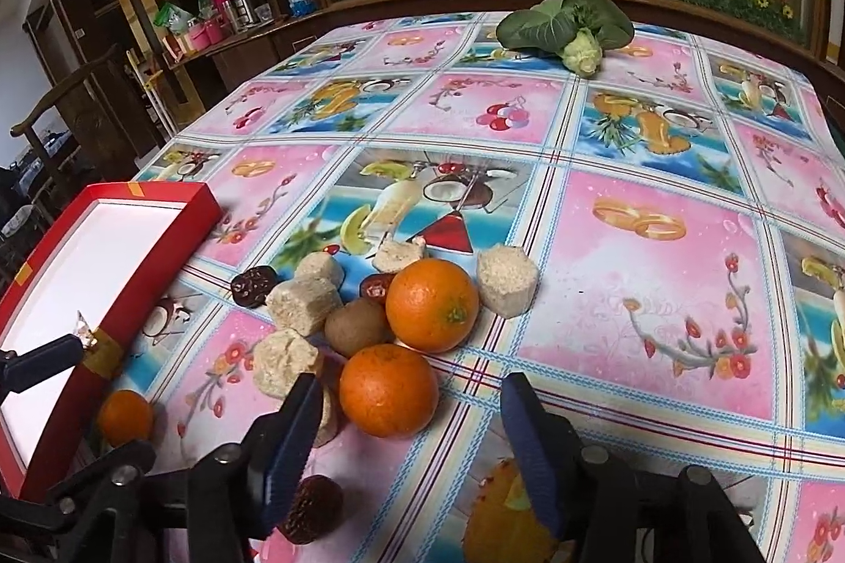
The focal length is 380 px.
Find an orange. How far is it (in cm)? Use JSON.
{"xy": [388, 384], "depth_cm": 11.4}
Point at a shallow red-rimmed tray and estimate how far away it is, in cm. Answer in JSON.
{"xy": [106, 260], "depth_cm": 24.8}
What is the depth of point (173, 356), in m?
0.178
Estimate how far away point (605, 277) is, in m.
0.154
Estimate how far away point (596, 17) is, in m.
0.268
